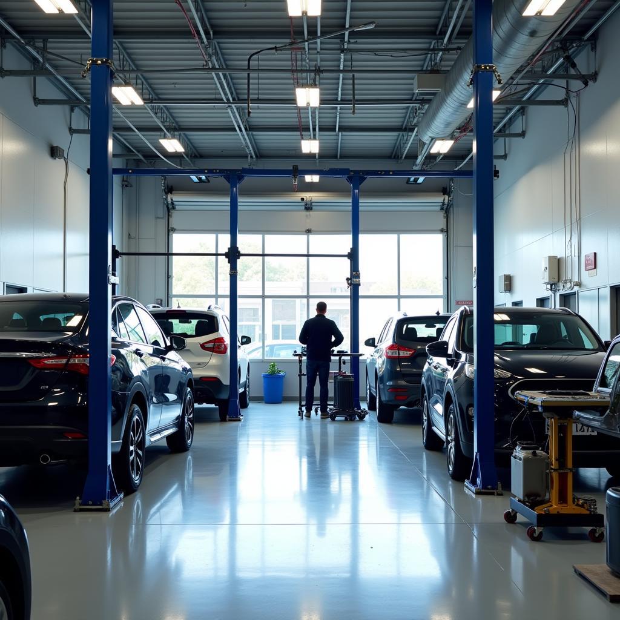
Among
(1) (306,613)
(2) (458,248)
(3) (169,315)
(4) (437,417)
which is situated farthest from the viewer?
(2) (458,248)

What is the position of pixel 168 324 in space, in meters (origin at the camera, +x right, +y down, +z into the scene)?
(-2.27, 0.23, 11.77)

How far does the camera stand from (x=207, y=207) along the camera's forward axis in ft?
63.5

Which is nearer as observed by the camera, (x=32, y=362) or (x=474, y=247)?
(x=32, y=362)

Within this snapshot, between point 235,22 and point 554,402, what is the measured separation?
884 centimetres

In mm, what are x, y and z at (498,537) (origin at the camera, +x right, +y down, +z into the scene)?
(1238, 1496, 4832)

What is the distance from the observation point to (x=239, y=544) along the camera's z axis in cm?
471

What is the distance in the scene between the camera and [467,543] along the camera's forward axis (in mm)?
4703

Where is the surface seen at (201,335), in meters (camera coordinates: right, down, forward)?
(-1.69, 0.40, 11.51)

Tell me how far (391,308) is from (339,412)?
7633 millimetres

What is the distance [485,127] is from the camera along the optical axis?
20.9 ft

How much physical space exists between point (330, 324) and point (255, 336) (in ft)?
22.7

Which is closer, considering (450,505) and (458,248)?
(450,505)

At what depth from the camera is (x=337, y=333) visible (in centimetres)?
1236

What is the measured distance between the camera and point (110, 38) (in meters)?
6.00

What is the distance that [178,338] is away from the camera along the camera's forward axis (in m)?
8.10

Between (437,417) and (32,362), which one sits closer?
(32,362)

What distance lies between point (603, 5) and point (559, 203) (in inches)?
141

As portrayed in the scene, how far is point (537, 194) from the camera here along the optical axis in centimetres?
1452

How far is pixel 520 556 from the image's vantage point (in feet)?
14.4

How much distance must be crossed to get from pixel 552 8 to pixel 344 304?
12.0m

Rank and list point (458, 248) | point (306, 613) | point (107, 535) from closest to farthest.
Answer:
point (306, 613) < point (107, 535) < point (458, 248)

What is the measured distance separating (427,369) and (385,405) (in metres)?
3.36
